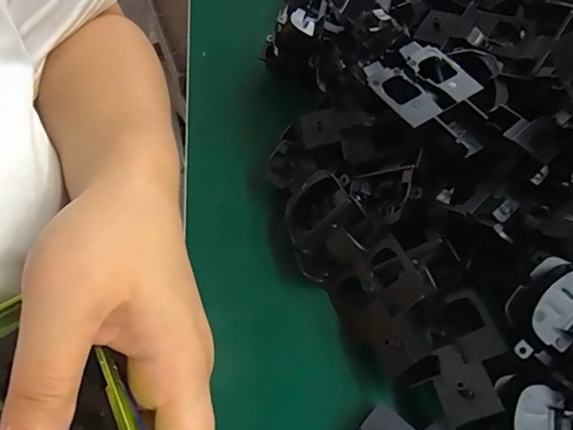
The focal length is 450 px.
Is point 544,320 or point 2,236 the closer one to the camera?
point 544,320

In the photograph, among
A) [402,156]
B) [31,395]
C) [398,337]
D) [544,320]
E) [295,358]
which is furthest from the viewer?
[402,156]

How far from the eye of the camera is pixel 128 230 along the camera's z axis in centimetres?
16.2

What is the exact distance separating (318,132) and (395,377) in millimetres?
129

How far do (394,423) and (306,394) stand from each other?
4.0 cm

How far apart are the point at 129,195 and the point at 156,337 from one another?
0.057m

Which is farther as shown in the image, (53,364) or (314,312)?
(314,312)

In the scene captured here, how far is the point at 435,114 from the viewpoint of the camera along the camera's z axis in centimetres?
20.6

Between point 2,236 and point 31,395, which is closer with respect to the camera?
point 31,395

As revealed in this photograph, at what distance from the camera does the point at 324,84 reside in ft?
0.844

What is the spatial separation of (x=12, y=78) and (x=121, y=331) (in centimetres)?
14.9

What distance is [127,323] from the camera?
0.152 metres

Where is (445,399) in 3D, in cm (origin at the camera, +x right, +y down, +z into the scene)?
(6.1, 7.1, 17.2)

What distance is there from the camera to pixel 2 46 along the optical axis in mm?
217

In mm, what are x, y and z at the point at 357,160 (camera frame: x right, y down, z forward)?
(38, -29, 240)

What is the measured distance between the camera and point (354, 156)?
0.241 metres

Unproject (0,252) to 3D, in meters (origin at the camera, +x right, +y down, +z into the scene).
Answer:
(-0.121, 0.016, 0.191)

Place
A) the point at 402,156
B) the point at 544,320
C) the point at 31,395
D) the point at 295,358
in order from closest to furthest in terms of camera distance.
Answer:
the point at 31,395 → the point at 544,320 → the point at 295,358 → the point at 402,156

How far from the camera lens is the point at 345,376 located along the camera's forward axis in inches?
7.99

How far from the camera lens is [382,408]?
182 millimetres

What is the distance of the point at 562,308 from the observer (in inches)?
6.23

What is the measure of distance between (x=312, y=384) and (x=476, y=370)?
6.9 centimetres

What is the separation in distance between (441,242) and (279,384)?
9.8cm
